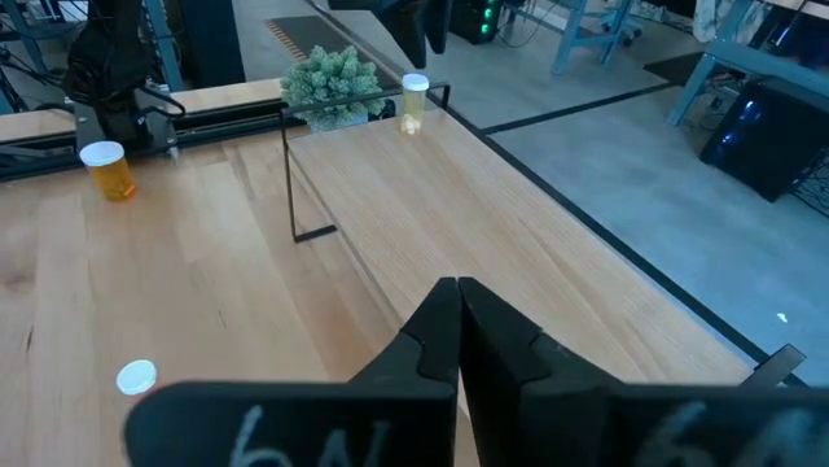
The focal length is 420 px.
1. Going by the picture from the wrist, should the gripper shift up or shift down to point at the cap at [136, 375]?
The answer is down.
2. How far must the jaws travel forward to reach the level of the cap at [136, 375] in millimetres?
173 mm.
3. how far sideways is the cap at [136, 375] from the tool tip
Measure in millimetres.
233 mm to the left, more or less.
